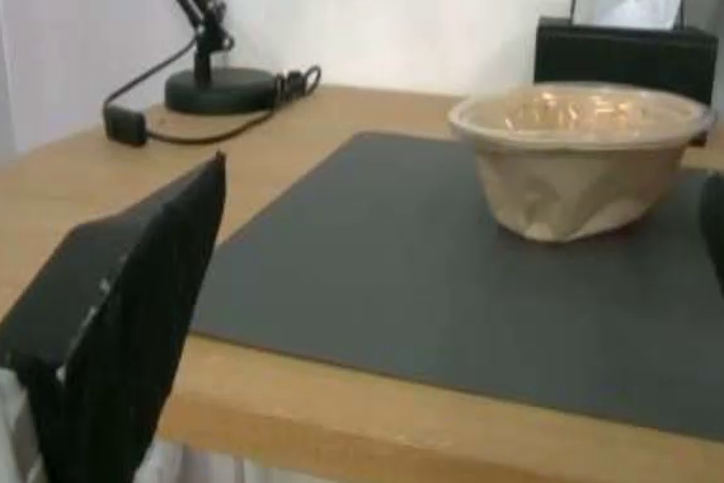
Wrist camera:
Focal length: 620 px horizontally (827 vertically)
Judging by the image, how wide do you think the bowl located at (579, 155) is?
Answer:
6.2 inches
Looking at this photo, what's the depth of the bowl located at (579, 155)?
Answer:
15.7 inches
